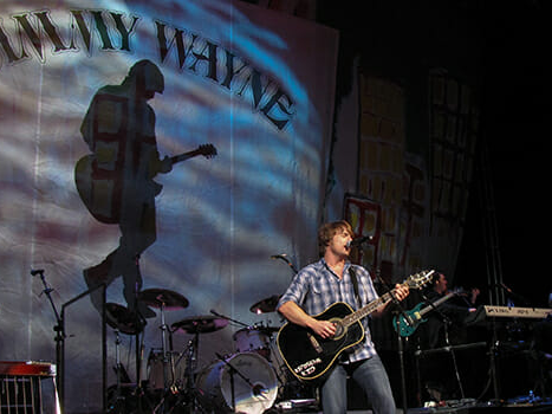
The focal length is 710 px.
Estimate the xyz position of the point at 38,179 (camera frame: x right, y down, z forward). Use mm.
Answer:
(-2435, -285, 7413)

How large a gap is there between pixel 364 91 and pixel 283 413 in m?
4.68

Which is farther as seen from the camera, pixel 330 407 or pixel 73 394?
pixel 73 394

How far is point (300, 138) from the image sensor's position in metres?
9.13

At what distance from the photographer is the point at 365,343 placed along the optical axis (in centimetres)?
425

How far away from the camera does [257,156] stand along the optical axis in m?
8.76

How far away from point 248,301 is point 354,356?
13.6 feet

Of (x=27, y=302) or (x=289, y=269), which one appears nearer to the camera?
(x=27, y=302)

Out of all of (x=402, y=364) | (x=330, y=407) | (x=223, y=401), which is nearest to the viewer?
(x=330, y=407)

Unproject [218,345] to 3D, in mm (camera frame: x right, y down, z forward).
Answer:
(-646, 1552, 7999)

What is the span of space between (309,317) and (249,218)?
14.3 ft

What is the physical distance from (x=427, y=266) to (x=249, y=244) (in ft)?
10.1

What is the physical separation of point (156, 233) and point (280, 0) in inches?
140

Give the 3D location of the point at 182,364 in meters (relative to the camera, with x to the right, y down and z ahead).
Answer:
(-0.96, 1.62, 7.36)

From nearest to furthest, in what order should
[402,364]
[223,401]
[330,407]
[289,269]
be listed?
[330,407]
[402,364]
[223,401]
[289,269]

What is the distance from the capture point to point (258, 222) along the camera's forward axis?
8.58 meters

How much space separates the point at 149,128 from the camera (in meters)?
8.15

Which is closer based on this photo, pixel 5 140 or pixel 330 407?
pixel 330 407

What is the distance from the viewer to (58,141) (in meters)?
7.59

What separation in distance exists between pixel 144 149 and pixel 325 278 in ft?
13.5

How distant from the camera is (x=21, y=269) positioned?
7.18 metres

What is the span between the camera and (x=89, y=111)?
7815 millimetres

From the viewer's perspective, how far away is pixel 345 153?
9526 mm
